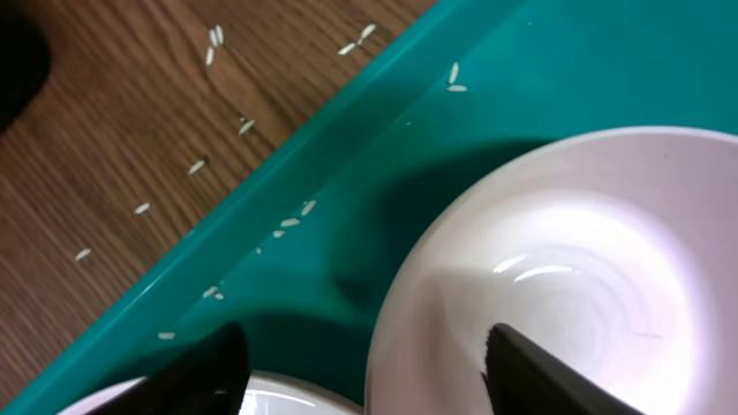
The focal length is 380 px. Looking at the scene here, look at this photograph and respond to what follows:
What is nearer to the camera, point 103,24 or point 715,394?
point 715,394

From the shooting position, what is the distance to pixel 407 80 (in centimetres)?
12.3

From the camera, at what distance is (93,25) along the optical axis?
0.141m

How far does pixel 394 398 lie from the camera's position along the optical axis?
0.092 meters

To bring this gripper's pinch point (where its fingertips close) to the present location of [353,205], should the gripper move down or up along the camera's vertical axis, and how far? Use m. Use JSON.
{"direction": "up", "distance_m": 0.035}

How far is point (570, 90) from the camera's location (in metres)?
0.126

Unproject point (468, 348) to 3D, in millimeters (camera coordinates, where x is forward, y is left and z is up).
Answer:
(122, -34, -47)

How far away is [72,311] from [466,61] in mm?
175

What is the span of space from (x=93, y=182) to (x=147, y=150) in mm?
25

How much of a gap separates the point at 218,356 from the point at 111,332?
0.080m

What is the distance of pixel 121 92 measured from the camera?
140mm

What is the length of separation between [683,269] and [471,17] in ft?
0.339

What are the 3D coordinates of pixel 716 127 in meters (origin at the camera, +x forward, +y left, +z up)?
(0.123, -0.116, 0.026)

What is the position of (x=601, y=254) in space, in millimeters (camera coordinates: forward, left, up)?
(119, -75, -15)

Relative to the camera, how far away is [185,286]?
0.133 meters

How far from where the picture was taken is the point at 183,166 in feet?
0.457

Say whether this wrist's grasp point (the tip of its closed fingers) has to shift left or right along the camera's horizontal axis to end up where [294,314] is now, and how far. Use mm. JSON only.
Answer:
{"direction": "left", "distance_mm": 25}

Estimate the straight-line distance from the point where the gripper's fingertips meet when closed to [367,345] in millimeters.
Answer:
41

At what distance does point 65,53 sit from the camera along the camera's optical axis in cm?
14.2

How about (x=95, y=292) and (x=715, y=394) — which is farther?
(x=95, y=292)

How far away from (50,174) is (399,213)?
5.33 inches

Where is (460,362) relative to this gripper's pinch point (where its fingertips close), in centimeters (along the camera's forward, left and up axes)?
(2.5, -3.1, -1.6)

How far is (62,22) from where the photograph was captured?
142 mm

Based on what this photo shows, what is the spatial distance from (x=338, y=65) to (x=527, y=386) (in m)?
0.114
